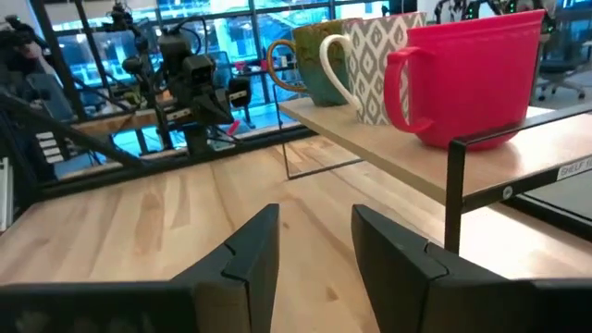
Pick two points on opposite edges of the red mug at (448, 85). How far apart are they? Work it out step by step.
Actual size ≈ 10.5 cm
Endpoints: (384, 94), (534, 73)
Size in the image = √((534 − 384)² + (94 − 73)²) = 151 px
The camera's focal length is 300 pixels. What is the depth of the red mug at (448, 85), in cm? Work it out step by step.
Distance from the camera = focal length × actual size / size in the image = 300 × 10.5 / 151 = 20.9 cm
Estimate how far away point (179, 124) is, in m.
0.554
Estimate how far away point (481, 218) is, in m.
0.392
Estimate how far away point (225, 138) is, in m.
0.772
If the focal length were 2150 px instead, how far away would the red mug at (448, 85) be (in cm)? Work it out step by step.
Distance from the camera = focal length × actual size / size in the image = 2150 × 10.5 / 151 = 149.5 cm
